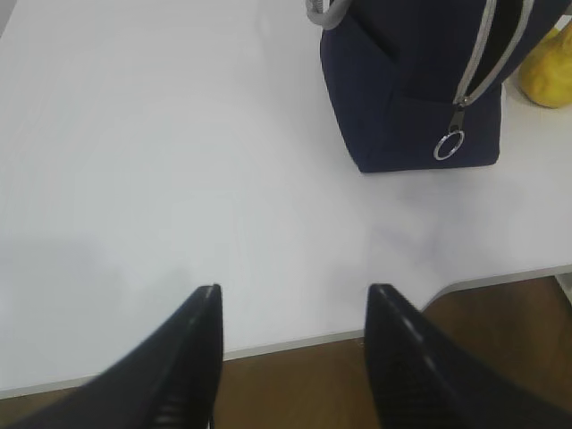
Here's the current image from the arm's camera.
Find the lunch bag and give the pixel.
(402, 80)
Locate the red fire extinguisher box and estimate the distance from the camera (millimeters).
I can't tell, because I don't see any red fire extinguisher box.
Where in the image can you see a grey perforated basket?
I'd need a view that shows the grey perforated basket, and this one doesn't.
